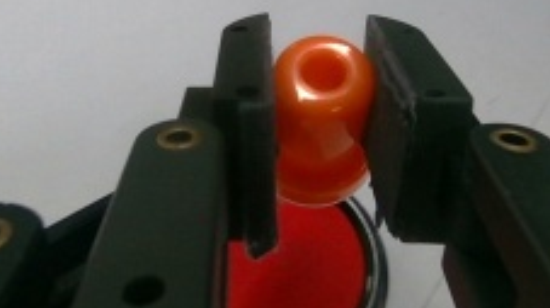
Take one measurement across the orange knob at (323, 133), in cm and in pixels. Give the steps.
Actual size ~ 3.3 cm
Edge pixels: (323, 37), (323, 204)
Size in pixels = 204 - 37 = 167 px
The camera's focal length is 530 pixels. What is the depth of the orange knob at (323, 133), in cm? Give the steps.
Depth = focal length * actual size / size in pixels = 530 * 3.3 / 167 = 10.5 cm
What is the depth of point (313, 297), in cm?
14.1
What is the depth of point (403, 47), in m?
0.093
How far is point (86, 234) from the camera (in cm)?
7.1
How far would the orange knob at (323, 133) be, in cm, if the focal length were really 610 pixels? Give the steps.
Depth = focal length * actual size / size in pixels = 610 * 3.3 / 167 = 12.1 cm
